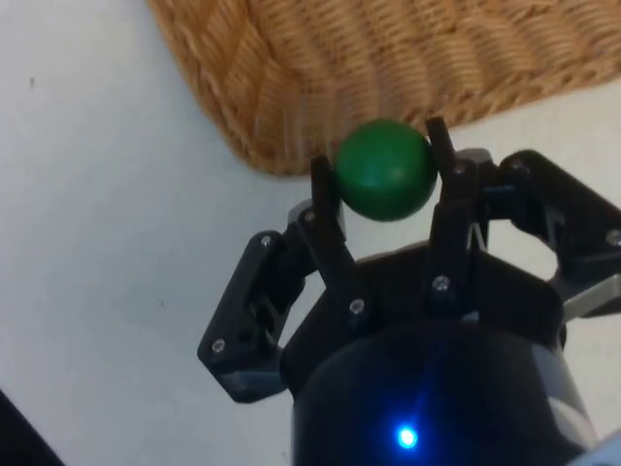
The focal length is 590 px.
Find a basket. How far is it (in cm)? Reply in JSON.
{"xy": [290, 68], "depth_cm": 32.8}
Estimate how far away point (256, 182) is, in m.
0.40
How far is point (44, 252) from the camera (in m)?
0.43
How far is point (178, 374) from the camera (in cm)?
51.5
